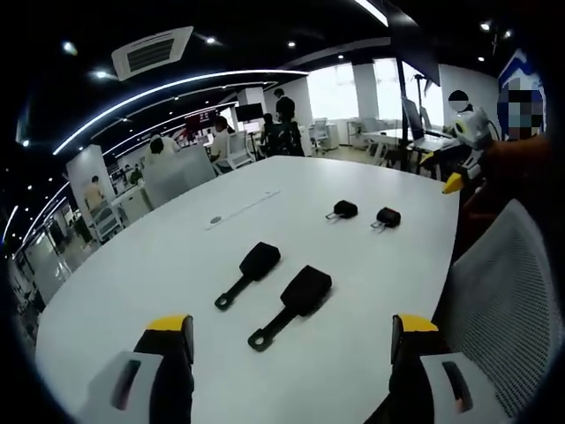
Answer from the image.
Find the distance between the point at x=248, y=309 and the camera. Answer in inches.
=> It's 11.0 in away.
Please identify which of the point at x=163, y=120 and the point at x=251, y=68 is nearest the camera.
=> The point at x=251, y=68 is nearer.
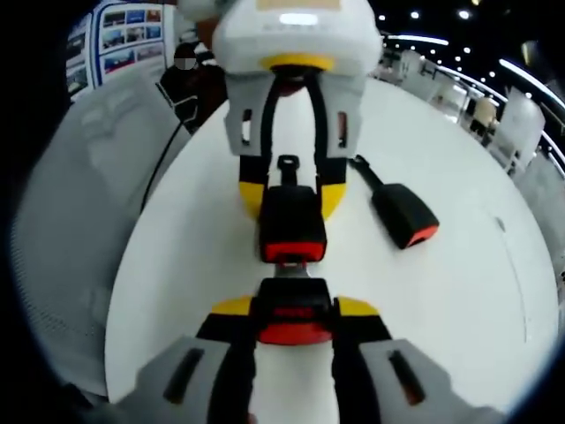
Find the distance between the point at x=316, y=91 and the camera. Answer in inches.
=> It's 4.0 in away.
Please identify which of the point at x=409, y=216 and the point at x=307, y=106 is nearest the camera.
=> The point at x=409, y=216 is nearer.
